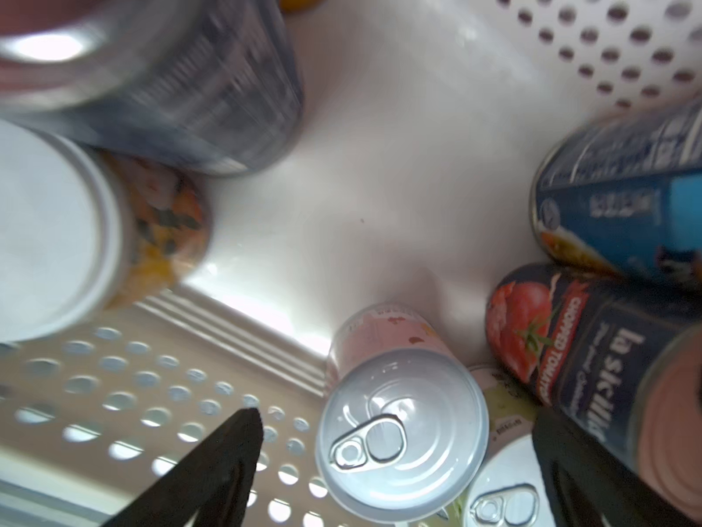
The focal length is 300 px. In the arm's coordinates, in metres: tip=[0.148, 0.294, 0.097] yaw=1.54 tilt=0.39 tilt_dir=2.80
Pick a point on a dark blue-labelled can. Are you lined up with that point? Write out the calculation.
Dark blue-labelled can: at (677, 194)
Where the gripper would land: (387, 385)
Gap right in the picture ≈ 0.100 m
Gap up in the picture ≈ 0.071 m
Picture right, in the arm's axes = (cos(yaw), sin(yaw)) = (cos(1.54), sin(1.54)) = (0.031, 1.000)
Picture up, in the arm's axes = (-sin(yaw), cos(yaw)) = (-1.000, 0.031)
Move = gap right · picture right + gap up · picture up = 0.100 · (0.031, 1.000) + 0.071 · (-1.000, 0.031) = (-0.068, 0.102) m
New position = tip + move = (0.148, 0.294) + (-0.068, 0.102) = (0.080, 0.396) m
Distance to move = √((-0.068)² + 0.102²) = 0.123 m
Lined up (within 0.02 m)? 0.123 ≥ 0.02, so no
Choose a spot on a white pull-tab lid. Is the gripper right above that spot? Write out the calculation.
White pull-tab lid: at (402, 432)
Where the gripper would land: (387, 385)
Gap right in the picture ≈ 0.007 m
Gap up in the picture ≈ -0.018 m
Picture right, in the arm's axes = (cos(yaw), sin(yaw)) = (cos(1.54), sin(1.54)) = (0.031, 1.000)
Picture up, in the arm's axes = (-sin(yaw), cos(yaw)) = (-1.000, 0.031)
Move = gap right · picture right + gap up · picture up = 0.007 · (0.031, 1.000) + (-0.018) · (-1.000, 0.031) = (0.018, 0.006) m
New position = tip + move = (0.148, 0.294) + (0.018, 0.006) = (0.166, 0.300) m
Distance to move = √(0.018² + 0.006²) = 0.019 m
Lined up (within 0.02 m)? 0.019 < 0.02, so yes
